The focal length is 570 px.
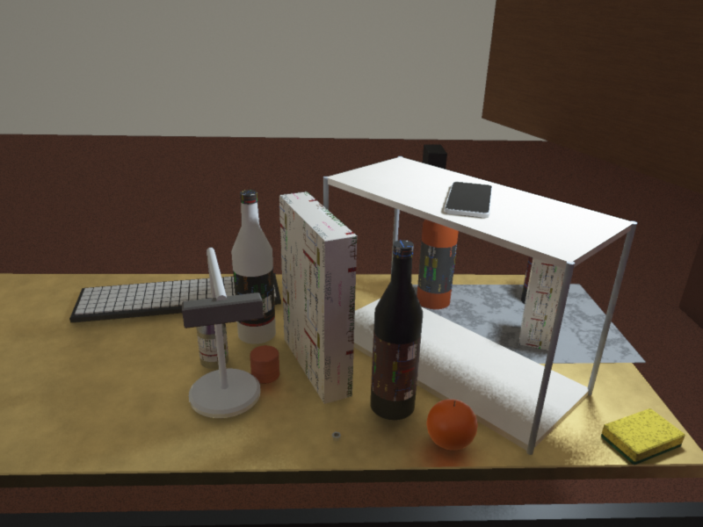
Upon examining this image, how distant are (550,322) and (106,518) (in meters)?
0.82

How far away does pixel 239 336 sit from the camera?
1.14m

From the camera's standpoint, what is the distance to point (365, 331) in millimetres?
1158

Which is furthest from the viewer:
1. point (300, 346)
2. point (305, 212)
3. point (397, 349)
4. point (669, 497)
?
point (669, 497)

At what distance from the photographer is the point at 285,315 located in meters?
1.11

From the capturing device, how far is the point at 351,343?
3.095 ft

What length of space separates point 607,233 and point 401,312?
12.61 inches

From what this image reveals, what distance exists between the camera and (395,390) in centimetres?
91.5

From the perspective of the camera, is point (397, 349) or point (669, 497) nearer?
point (397, 349)

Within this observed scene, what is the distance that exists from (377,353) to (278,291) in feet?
1.47

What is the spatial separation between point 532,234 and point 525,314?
0.34 meters

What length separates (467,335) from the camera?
1.16 m

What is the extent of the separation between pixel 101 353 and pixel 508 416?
75.3 centimetres

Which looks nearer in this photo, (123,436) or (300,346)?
(123,436)

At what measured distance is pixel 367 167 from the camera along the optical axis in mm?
1095

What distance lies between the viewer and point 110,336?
114.1cm

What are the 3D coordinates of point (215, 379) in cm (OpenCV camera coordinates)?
(-23.7, 20.3, 99.8)

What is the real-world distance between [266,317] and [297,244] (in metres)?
0.22

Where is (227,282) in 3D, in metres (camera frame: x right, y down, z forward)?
(-0.287, 0.044, 1.320)

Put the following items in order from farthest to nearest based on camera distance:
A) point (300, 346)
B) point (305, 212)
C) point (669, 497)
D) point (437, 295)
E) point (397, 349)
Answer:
point (669, 497) > point (437, 295) > point (300, 346) > point (305, 212) > point (397, 349)

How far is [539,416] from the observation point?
0.85 meters

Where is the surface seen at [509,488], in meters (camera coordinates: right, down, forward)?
(0.476, 0.681, 1.729)
